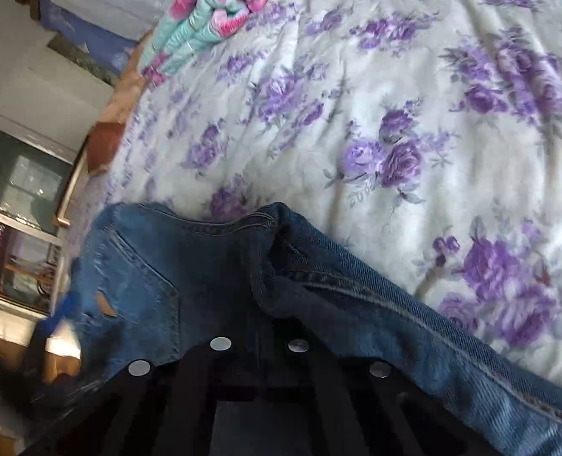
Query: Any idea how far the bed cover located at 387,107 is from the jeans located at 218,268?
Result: About 0.120 metres, straight-line.
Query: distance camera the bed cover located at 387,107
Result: The camera is 0.113 metres from the bed cover located at 387,107.
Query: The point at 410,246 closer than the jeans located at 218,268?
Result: Yes.
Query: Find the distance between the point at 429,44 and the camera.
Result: It's about 0.103 metres away.
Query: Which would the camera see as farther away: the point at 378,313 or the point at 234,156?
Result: The point at 234,156 is deeper.
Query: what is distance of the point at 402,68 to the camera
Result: Estimated at 0.112 metres.
